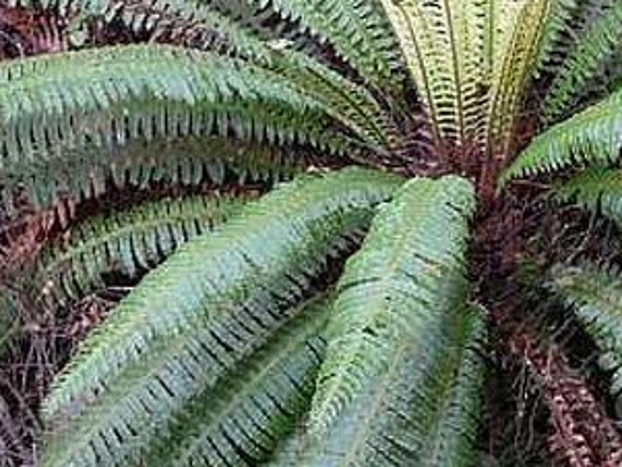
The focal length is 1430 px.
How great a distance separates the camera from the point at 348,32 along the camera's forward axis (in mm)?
3510

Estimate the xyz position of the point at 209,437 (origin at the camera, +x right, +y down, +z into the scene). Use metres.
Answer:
(-0.21, 0.42, 3.04)

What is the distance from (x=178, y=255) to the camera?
284 cm

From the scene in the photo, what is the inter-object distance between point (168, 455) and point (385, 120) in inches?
37.8

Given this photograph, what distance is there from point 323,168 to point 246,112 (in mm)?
228

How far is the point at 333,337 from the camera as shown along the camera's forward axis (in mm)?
2632

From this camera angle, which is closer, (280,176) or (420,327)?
(420,327)

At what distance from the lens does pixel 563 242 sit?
3265 millimetres

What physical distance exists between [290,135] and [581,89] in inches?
28.3

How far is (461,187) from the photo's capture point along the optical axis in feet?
9.68

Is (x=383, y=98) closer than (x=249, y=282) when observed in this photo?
No

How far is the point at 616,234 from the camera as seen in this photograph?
3.31m

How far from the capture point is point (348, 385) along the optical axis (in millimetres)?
2545

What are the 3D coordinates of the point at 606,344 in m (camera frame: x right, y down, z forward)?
(0.63, 0.24, 3.04)

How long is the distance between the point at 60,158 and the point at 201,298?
698 mm

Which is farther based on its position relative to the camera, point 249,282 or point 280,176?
point 280,176

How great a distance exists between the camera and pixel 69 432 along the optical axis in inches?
115

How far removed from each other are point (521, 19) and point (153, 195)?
1.00m

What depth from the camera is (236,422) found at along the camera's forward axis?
3053mm

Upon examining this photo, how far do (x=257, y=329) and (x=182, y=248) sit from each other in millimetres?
311

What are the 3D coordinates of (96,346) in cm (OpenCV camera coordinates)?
(-40, 21, 273)
